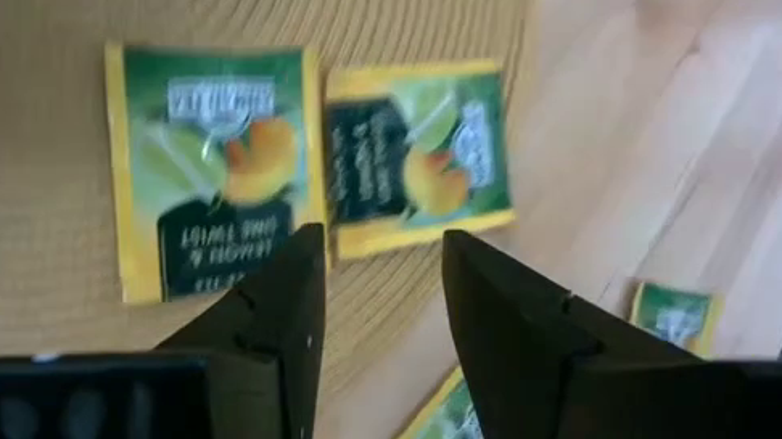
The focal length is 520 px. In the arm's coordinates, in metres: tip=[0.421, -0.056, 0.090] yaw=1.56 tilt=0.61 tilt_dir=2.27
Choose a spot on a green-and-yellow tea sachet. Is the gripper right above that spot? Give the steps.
Green-and-yellow tea sachet: pixel (213, 108)
Going straight down, the gripper lands at: (275, 223)
Offset right in the picture: about -0.021 m
Offset up in the picture: about 0.037 m
Picture right, in the arm's axes = (cos(yaw), sin(yaw)) = (cos(1.56), sin(1.56)) = (0.011, 1.000)
Picture up, in the arm's axes = (-sin(yaw), cos(yaw)) = (-1.000, 0.011)
Move = offset right * picture right + offset up * picture up = -0.021 * (0.011, 1.000) + 0.037 * (-1.000, 0.011) = (-0.037, -0.021) m
Goal = tip + move = (0.421, -0.056) + (-0.037, -0.021) = (0.384, -0.077) m
Distance to move = sqrt((-0.037)^2 + (-0.021)^2) = 0.043 m
Lined up (within 0.02 m)? 0.043 >= 0.02, so no
